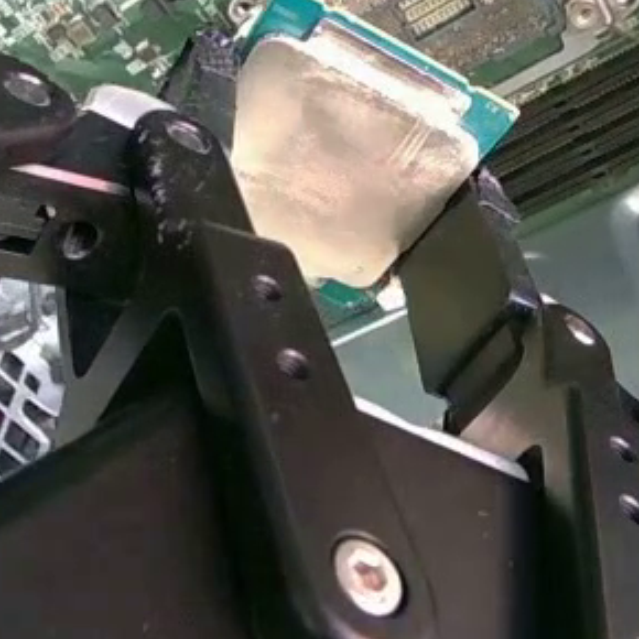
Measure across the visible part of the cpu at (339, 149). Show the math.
Physical span ~ 4.1 cm
Edges: (235, 89), (441, 209)
Apparent span = sqrt((441 - 235)**2 + (209 - 89)**2) = 238 px
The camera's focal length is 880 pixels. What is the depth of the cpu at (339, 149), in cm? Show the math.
Distance from the camera = focal length * physical span / apparent span = 880 * 4.1 / 238 = 15.2 cm
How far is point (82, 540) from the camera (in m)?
0.061
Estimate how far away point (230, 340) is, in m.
0.078
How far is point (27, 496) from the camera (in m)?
0.063
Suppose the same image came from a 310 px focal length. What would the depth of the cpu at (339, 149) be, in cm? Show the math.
Distance from the camera = focal length * physical span / apparent span = 310 * 4.1 / 238 = 5.3 cm
